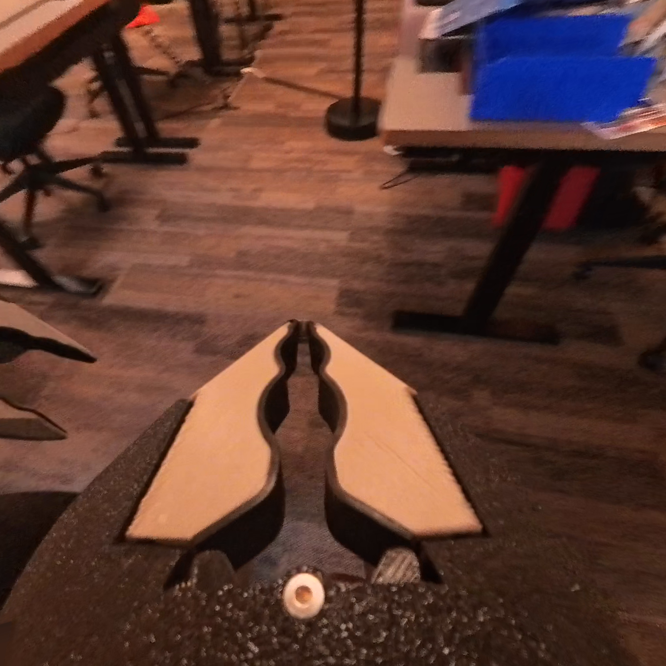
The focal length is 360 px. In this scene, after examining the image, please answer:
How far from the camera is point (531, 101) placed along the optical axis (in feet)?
2.464

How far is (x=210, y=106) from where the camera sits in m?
2.628

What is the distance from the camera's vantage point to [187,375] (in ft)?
4.196

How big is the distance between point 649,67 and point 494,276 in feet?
1.712

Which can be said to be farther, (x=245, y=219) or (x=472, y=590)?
(x=245, y=219)

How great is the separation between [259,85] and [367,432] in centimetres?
333.0

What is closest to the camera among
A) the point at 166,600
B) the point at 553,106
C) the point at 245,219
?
the point at 166,600

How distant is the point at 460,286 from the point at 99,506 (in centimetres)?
156.0

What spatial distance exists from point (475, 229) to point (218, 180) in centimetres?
137.5

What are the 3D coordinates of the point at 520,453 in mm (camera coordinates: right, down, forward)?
(549, 360, 1085)

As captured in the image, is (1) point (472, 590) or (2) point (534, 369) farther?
(2) point (534, 369)

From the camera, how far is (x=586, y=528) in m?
0.958

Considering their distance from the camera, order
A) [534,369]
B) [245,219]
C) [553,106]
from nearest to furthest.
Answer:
[553,106] < [534,369] < [245,219]

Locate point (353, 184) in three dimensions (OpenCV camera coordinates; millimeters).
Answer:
(96, -761, 1973)

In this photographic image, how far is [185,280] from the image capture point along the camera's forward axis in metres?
1.584

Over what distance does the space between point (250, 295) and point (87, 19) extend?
1.153 meters

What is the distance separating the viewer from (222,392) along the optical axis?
0.095 metres

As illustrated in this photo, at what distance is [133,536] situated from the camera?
0.190ft

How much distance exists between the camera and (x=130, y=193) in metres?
2.020

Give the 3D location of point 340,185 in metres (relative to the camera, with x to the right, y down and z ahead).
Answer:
(0.028, -0.761, 1.979)

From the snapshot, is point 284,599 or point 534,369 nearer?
point 284,599

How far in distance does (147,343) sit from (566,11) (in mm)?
1472

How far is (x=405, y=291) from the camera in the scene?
150.4 cm
